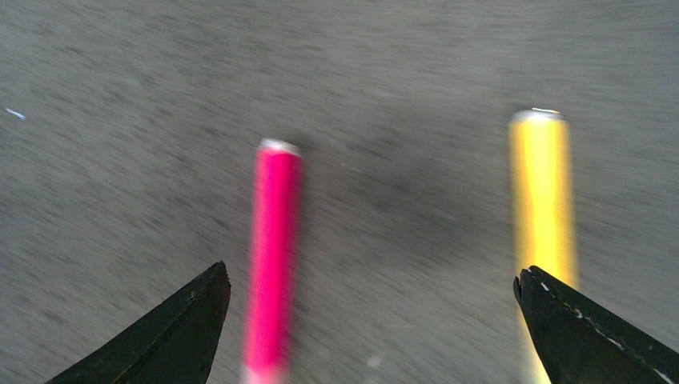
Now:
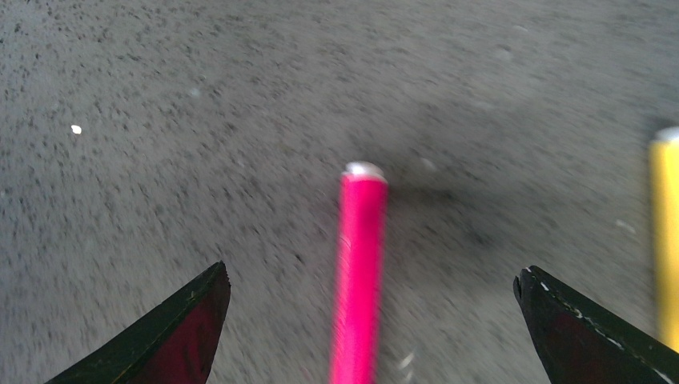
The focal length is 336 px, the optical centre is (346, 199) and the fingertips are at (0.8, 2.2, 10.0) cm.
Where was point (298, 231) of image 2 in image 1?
[225, 203]
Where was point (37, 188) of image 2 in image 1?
out of view
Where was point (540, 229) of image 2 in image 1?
[433, 197]
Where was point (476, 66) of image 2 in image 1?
[380, 62]
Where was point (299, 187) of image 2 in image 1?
[225, 165]
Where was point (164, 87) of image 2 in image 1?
[104, 77]
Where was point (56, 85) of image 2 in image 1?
out of view
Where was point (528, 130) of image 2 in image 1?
[422, 115]
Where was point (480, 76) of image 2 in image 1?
[383, 70]
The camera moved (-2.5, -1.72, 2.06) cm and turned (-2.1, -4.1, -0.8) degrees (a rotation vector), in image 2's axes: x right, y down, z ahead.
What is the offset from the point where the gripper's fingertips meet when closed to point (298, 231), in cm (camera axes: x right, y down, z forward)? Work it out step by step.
Same point in image 1: (225, 203)
Lens distortion: small
Without the rotation = (225, 203) rotated by (2.1, 4.1, 0.8) degrees = (252, 189)
Shift in x = 252 - 298 = -46 px
Pixels from centre = 252 - 346 = -94 px
Depth = (focal length * move right - pixels from centre * move ahead) / shift = (336 * (-2.5) - (-94) * 2.06) / (-46) = (-840 - (-193.64)) / (-46) = -646.36 / (-46) = 14.1 cm
Right of the camera = (x - centre x) * depth / focal length = (298 - 346) * 14.1 / 336 = -2.0 cm
Down from the camera = (y - centre y) * depth / focal length = (231 - 199) * 14.1 / 336 = 1.3 cm
Offset = (right, down, depth) - fingertips = (-2.0, 1.3, 14.1) - (0.8, 2.2, 10.0) = (-2.8, -0.9, 4.1) cm
Would closing now pinch that exact spot? no
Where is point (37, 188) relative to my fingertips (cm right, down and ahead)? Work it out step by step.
Same point in image 1: out of view, so can't triangulate
Depth ≈ 14.0 cm
Right of the camera ≈ -13.1 cm
Down from the camera ≈ -0.5 cm
Offset = (right, down, depth) - fingertips = (-13.1, -0.5, 14.0) - (0.8, 2.2, 10.0) = (-13.9, -2.7, 4.0) cm
Would closing now pinch that exact spot? no
